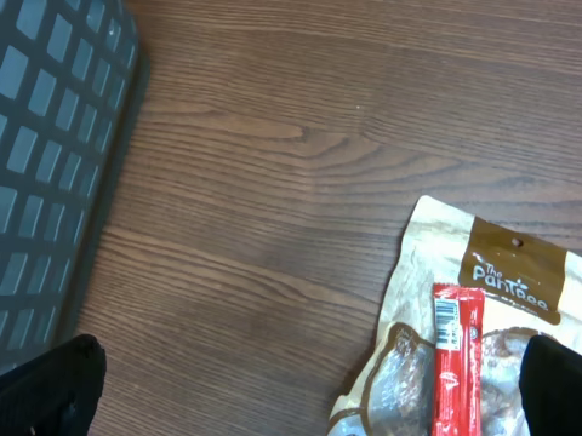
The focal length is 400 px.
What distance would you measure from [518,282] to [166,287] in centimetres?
26.9

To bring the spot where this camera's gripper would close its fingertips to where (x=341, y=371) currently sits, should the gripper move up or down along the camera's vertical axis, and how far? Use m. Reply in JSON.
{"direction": "down", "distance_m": 0.081}

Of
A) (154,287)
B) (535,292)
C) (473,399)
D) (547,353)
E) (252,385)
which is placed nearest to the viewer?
(547,353)

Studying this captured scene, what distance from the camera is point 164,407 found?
1.022 feet

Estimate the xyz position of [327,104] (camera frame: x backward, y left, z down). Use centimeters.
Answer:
(-33.7, -3.2, -9.7)

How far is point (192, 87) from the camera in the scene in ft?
1.195

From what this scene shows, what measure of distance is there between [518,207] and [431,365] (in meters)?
0.138

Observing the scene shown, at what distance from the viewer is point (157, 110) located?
365 mm

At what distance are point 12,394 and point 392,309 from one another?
0.839 feet

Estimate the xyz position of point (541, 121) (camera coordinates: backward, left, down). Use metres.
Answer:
(-0.303, -0.200, -0.077)

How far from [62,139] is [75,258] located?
3.78 inches

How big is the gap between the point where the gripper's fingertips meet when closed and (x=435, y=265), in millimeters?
212

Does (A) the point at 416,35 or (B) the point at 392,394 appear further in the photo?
(A) the point at 416,35

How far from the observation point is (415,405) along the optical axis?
0.854 feet

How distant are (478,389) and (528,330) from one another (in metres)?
0.053

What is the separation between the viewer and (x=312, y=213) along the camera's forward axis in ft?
1.052

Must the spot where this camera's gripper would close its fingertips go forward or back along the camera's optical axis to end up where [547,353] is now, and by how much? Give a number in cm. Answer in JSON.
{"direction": "back", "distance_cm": 1.7}

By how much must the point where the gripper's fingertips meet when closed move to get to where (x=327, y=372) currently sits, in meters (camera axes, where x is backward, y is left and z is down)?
(-0.200, -0.025, 0.082)

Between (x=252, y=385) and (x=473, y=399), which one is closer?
(x=473, y=399)

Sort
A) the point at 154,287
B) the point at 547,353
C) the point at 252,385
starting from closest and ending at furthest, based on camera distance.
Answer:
the point at 547,353 < the point at 252,385 < the point at 154,287

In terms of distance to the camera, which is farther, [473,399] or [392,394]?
[392,394]

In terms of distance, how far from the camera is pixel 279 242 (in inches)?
12.63

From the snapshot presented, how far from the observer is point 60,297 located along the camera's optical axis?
0.298 m

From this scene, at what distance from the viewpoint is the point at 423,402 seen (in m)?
0.259

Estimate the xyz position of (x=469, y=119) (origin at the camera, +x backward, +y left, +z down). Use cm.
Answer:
(-31.3, -14.6, -8.0)

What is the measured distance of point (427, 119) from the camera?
0.319m

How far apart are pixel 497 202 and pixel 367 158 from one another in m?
0.107
